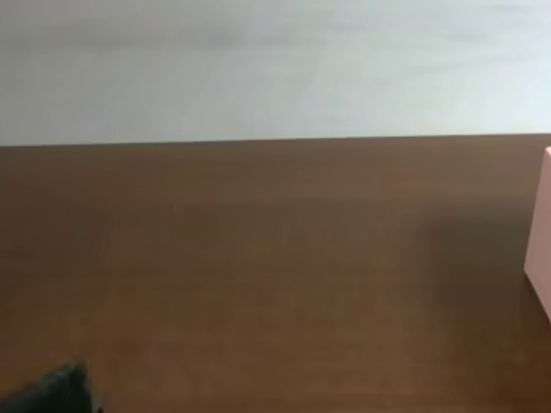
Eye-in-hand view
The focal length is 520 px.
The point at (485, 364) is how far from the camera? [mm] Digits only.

306

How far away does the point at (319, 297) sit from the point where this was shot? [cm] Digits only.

38.0

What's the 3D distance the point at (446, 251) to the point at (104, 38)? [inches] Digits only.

17.9

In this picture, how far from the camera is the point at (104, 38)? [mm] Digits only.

619

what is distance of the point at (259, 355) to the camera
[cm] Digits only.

33.9

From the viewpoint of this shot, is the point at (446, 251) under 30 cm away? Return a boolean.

False

